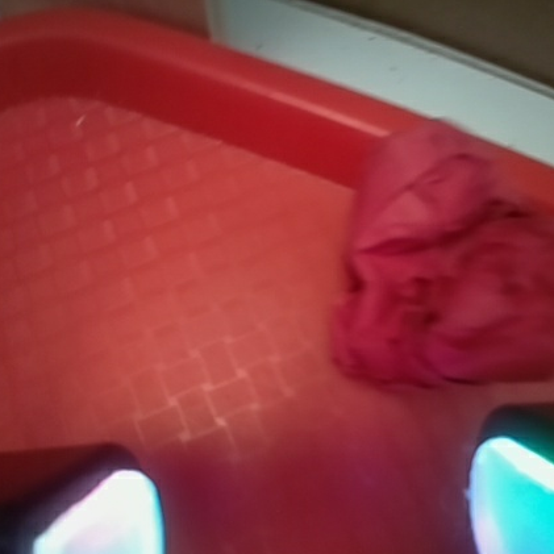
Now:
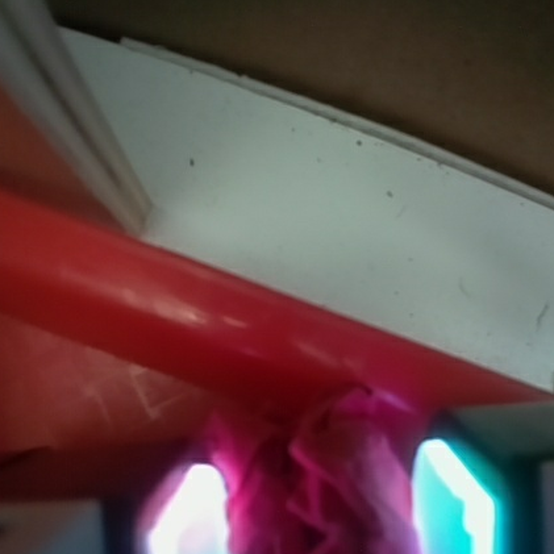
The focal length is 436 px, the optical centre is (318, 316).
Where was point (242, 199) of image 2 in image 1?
[295, 64]
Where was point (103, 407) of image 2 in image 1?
[201, 164]
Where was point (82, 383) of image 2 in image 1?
[188, 150]
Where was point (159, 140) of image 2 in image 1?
[243, 30]
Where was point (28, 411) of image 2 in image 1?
[152, 163]
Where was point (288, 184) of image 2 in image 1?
[326, 57]
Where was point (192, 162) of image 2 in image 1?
[263, 43]
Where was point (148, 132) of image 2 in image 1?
[235, 26]
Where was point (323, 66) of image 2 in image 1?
out of view
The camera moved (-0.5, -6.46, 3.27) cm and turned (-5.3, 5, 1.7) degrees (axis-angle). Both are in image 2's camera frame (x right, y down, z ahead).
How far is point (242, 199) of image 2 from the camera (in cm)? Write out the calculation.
Match in image 1: (295, 64)
Lens distortion: too large to triangulate
Depth ~ 8.9 cm
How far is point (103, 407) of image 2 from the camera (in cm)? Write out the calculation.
Match in image 1: (201, 164)
Lens distortion: small
Without the rotation = (201, 164) rotated by (5.3, -5, -1.7) degrees = (148, 116)
Disparity in y = 116 - 407 = -291 px
Pixels from centre = 116 - 316 = -200 px
Depth = (focal length * move down - pixels from centre * move ahead) / disparity = (436 * (-6.46) - (-200) * 3.27) / (-291) = (-2816.56 - (-654)) / (-291) = -2162.56 / (-291) = 7.4 cm
